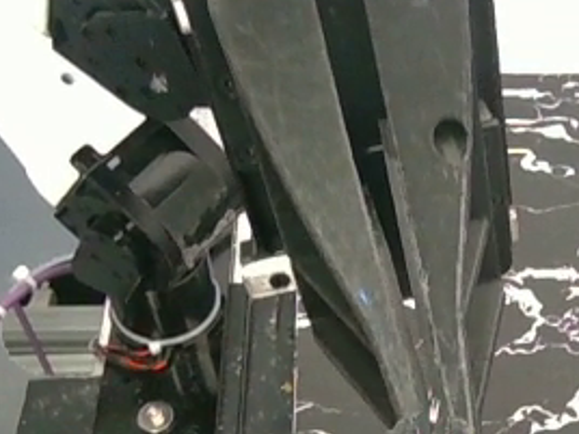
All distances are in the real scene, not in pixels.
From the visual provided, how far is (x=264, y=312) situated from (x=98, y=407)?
0.118 metres

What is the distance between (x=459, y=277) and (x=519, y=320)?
371 millimetres

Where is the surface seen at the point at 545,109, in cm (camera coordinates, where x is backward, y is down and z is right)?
(-66.9, -8.7, 20.4)

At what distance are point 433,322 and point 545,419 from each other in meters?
0.339

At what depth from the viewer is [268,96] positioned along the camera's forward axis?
0.614ft

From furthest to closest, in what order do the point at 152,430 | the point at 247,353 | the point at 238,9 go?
the point at 247,353
the point at 152,430
the point at 238,9

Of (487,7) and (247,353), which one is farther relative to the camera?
(247,353)

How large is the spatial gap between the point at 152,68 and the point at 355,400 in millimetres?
251

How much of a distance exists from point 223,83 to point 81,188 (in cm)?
23.5

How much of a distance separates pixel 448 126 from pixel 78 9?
0.188 metres

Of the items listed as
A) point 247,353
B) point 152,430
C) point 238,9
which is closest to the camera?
point 238,9

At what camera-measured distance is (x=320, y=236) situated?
0.187 m

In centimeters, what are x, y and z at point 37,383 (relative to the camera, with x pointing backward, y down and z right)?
(-52.5, 10.0, -14.7)

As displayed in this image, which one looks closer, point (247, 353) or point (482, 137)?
point (482, 137)

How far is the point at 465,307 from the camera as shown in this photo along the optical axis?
0.180m

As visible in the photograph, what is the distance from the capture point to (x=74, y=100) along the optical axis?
42.9 cm

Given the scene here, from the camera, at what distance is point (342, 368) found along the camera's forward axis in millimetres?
221

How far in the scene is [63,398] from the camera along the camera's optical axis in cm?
51.5

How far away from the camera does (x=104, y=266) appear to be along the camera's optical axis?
45.4 centimetres

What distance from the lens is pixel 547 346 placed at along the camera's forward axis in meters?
0.514

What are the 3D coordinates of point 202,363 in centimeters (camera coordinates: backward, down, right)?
(-51.3, 8.8, -5.1)

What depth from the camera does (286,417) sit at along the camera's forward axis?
50.0cm
